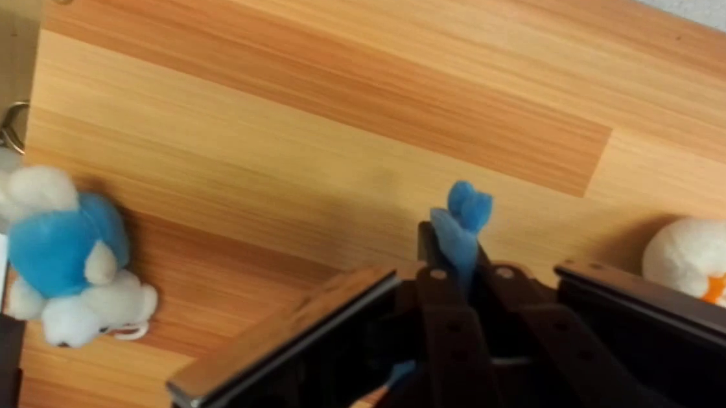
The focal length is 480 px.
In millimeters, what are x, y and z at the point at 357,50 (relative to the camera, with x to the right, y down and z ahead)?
(-2, -61, 188)

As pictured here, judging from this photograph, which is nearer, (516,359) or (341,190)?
(516,359)

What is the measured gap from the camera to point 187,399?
8.3 centimetres

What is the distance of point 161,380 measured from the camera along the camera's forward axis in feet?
0.74

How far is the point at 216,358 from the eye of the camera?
0.10m

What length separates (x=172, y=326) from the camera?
0.721 ft

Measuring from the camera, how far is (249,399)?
0.279 ft

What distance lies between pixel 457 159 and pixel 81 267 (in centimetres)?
15.1

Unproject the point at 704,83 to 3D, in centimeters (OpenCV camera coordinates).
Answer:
(13.7, -4.8, 18.8)

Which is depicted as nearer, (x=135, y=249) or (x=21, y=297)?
(x=21, y=297)

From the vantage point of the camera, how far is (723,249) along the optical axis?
6.85 inches

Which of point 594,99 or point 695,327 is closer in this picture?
point 695,327

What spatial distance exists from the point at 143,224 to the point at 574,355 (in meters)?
0.18

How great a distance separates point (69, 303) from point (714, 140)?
0.858 feet

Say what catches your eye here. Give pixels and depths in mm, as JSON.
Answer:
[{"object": "worktop", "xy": [249, 145], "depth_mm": 198}, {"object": "white toy", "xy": [55, 249], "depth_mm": 173}, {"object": "blue toy", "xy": [460, 230], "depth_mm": 154}]

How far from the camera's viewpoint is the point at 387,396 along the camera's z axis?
0.290 feet

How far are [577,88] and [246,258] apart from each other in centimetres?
15.6

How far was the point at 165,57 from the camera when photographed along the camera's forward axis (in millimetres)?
190
